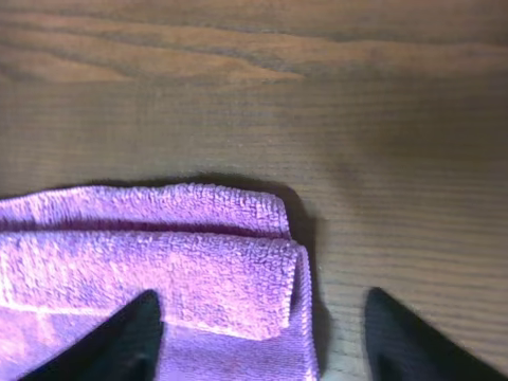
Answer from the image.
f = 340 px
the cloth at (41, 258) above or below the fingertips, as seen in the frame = Above
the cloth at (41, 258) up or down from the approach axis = Down
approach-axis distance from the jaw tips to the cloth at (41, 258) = 9.5 cm
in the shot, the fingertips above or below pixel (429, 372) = Above
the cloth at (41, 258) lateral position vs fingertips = Left: 13.0 cm
